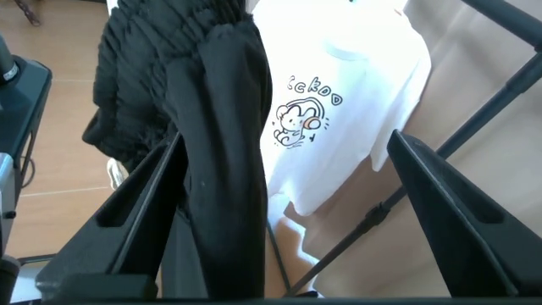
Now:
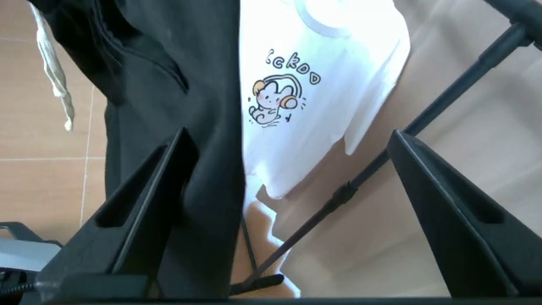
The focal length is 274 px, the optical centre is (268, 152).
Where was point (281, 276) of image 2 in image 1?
[315, 293]
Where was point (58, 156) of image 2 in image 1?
[96, 185]
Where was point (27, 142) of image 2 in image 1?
[68, 175]
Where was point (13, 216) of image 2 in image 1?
[60, 245]
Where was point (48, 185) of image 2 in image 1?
[89, 214]
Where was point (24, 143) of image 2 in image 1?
[65, 176]
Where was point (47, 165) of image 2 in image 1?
[87, 195]
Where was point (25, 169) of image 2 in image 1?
[68, 200]
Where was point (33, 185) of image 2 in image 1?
[75, 214]
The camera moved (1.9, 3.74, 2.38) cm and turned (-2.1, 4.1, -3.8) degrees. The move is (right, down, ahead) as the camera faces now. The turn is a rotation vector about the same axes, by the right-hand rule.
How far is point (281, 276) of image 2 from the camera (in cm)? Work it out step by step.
Same point in image 1: (315, 293)
Lens distortion: small
Without the rotation = (315, 293) rotated by (2.1, -4.1, 3.8) degrees = (286, 281)
Shift in x = 286 - 281 = 5 px, too small to triangulate
Depth ≈ 126.1 cm
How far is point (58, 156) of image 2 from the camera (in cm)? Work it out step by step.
Same point in image 1: (96, 185)
Lens distortion: small
Without the rotation = (96, 185) rotated by (2.1, -4.1, 3.8) degrees = (66, 164)
Shift in x = 66 - 58 = 8 px, too small to triangulate
Depth ≈ 117.7 cm
